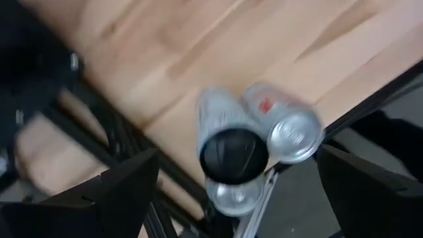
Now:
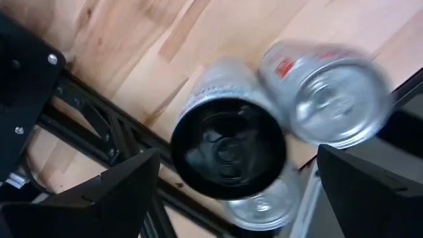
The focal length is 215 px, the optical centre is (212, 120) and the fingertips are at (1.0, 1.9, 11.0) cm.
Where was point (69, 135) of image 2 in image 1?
[70, 128]
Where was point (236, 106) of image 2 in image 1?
[244, 131]
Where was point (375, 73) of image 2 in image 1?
[317, 119]
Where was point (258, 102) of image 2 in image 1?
[256, 131]
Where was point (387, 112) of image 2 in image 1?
[320, 142]
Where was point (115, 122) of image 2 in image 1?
[120, 124]
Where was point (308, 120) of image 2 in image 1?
[277, 143]
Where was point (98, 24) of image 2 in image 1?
[120, 39]
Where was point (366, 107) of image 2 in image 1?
[310, 138]
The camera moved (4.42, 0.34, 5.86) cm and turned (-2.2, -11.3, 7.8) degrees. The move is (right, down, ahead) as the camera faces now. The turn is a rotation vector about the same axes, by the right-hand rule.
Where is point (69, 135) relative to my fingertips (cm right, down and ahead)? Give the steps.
Same point in image 1: (70, 128)
Lens distortion: small
Corrected for the turn = (70, 128) rotated by (2.2, 11.3, -7.8) degrees = (126, 134)
Disparity in x = 126 - 69 = 57 px
Pixels from centre = 126 - 212 = -86 px
Depth = (focal length * move right - pixels from centre * move ahead) / disparity = (215 * 4.42 - (-86) * 5.86) / 57 = (950.3 - (-503.96)) / 57 = 1454.26 / 57 = 25.5 cm
Right of the camera ≈ -17.2 cm
Down from the camera ≈ 1.7 cm
From the fingertips = (right, down, depth) - fingertips = (-17.2, 1.7, 25.5) - (1.0, 1.9, 11.0) = (-18.2, -0.2, 14.5) cm
Between the fingers? no
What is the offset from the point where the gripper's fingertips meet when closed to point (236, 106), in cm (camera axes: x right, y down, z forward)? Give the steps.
Same point in image 1: (244, 131)
Lens distortion: small
Corrected for the turn = (244, 131) rotated by (2.2, 11.3, -7.8) degrees = (290, 115)
Disparity in x = 290 - 236 = 54 px
Pixels from centre = 290 - 212 = 78 px
Depth = (focal length * move right - pixels from centre * move ahead) / disparity = (215 * 4.42 - 78 * 5.86) / 54 = (950.3 - 457.08) / 54 = 493.22 / 54 = 9.1 cm
Right of the camera = (x - centre x) * depth / focal length = (236 - 212) * 9.1 / 215 = 1.0 cm
Down from the camera = (y - centre y) * depth / focal length = (106 - 120) * 9.1 / 215 = -0.6 cm
From the fingertips = (right, down, depth) - fingertips = (1.0, -0.6, 9.1) - (1.0, 1.9, 11.0) = (0.0, -2.5, -1.9) cm
Between the fingers? no
